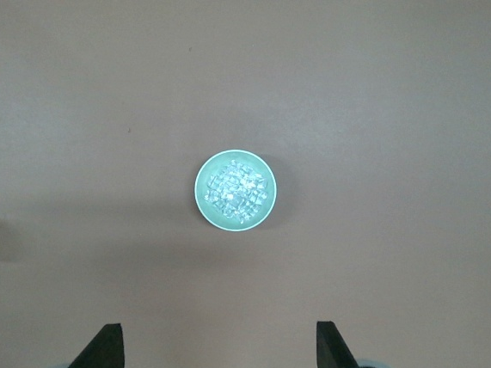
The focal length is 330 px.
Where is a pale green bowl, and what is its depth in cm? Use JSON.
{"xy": [221, 159], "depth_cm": 55.9}
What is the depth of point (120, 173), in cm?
60.3
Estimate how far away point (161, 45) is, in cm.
56.9
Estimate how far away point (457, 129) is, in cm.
57.4
